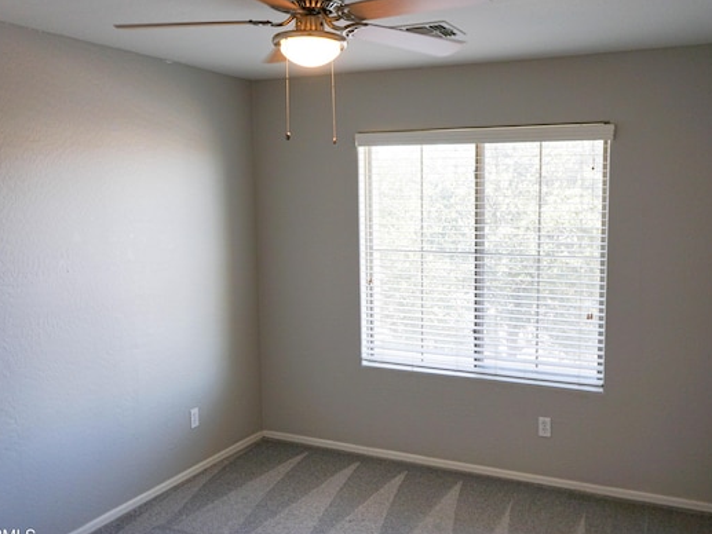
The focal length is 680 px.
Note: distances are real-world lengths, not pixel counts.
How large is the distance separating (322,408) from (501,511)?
1.40 metres

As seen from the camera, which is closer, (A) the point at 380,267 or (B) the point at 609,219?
(B) the point at 609,219

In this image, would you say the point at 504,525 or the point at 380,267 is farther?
the point at 380,267

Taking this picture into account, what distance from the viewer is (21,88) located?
3.00 metres

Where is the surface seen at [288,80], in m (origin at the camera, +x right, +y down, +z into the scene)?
(-0.42, -1.16, 4.23)

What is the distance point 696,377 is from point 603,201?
3.36ft

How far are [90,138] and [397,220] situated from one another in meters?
1.78

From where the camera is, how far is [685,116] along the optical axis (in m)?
3.33

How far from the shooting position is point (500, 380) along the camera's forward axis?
391cm

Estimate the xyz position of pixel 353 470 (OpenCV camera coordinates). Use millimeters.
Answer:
(-16, 1233, 4100)

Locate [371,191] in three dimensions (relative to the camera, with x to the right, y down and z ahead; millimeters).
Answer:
(95, -466, 4204)

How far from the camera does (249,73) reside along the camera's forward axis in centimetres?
412

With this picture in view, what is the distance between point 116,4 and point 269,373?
2666 mm

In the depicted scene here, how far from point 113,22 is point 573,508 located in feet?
10.6

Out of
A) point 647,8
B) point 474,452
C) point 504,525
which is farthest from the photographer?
point 474,452

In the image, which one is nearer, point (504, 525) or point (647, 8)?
point (647, 8)

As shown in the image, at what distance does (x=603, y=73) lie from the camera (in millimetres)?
3485

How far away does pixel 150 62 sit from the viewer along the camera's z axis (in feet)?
11.9

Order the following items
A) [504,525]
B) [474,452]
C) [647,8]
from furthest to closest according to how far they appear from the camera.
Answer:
[474,452]
[504,525]
[647,8]

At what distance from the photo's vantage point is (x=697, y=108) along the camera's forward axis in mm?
3304

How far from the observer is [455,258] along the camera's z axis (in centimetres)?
400

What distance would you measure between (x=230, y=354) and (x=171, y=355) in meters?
0.54

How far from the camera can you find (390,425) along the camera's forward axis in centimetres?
425
